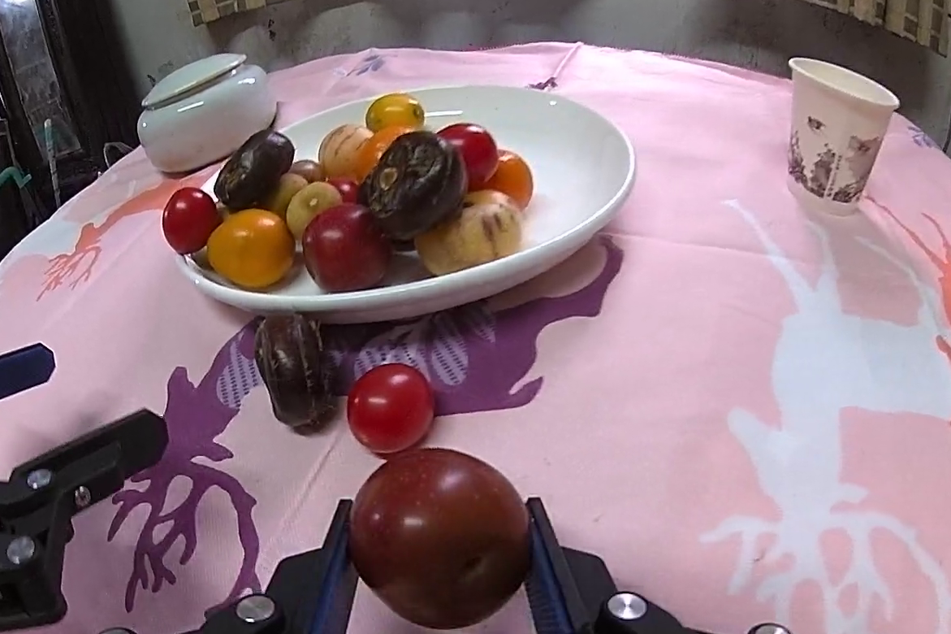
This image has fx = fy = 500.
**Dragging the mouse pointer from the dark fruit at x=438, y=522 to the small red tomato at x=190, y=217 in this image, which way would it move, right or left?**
left

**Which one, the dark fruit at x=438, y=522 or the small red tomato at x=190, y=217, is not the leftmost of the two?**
the dark fruit

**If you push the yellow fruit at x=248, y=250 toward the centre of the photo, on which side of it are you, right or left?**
left

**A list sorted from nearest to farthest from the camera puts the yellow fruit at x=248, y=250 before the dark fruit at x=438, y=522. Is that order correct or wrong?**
wrong

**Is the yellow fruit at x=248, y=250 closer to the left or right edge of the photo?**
left

